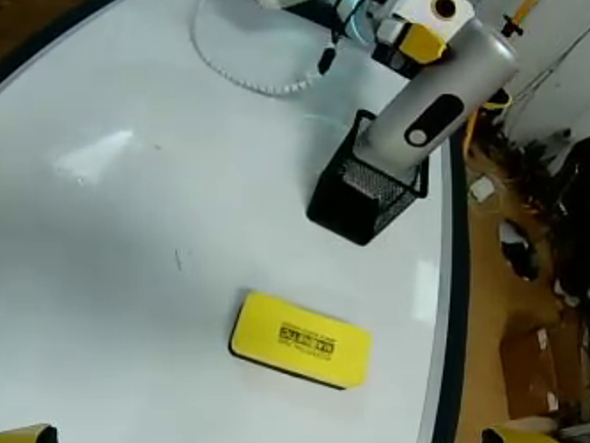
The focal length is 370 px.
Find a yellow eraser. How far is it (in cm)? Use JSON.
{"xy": [282, 335], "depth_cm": 28.2}
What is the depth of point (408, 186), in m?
0.298
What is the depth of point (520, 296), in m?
1.594
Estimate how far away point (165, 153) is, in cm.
35.0
